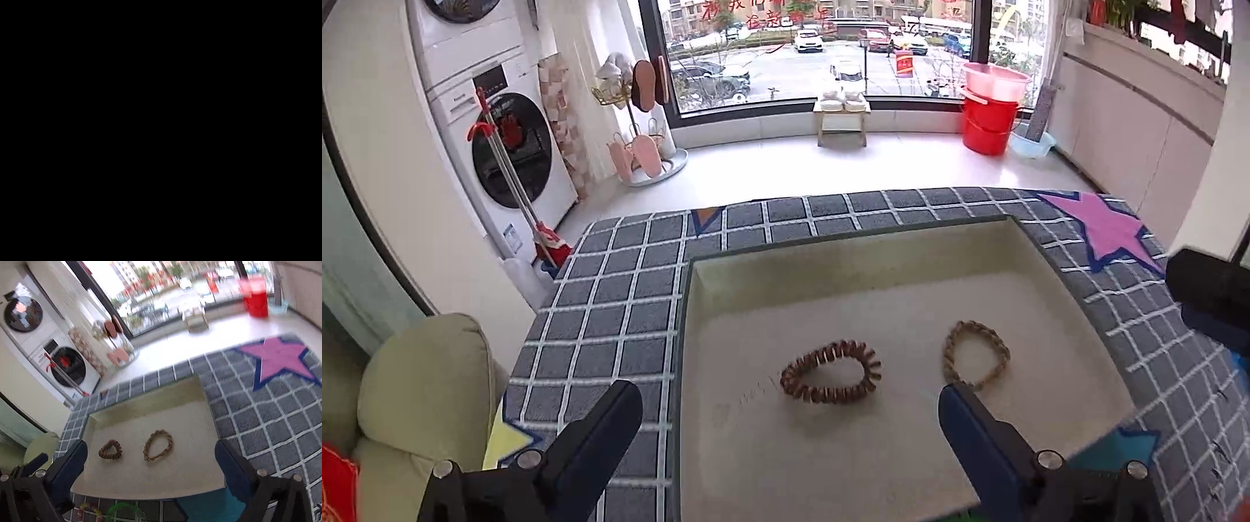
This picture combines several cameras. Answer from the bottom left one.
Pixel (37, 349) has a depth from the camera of 107.2 cm.
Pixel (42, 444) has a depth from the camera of 55.8 cm.
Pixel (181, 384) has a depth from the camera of 29.1 cm.
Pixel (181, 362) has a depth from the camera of 37.9 cm.
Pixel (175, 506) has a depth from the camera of 16.5 cm.
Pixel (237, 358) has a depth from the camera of 30.3 cm.
